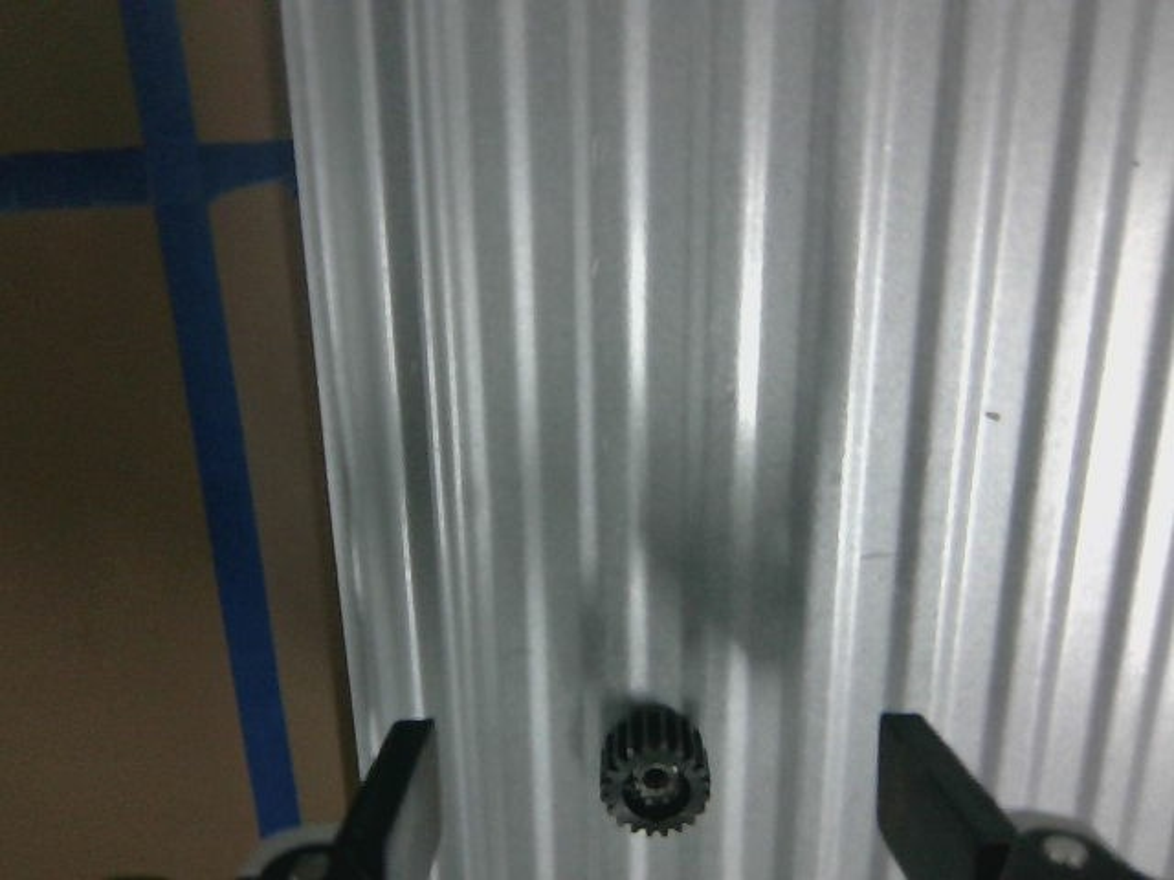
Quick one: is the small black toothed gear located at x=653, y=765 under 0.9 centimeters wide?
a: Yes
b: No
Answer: b
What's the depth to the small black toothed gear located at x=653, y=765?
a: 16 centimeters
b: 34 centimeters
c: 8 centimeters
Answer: a
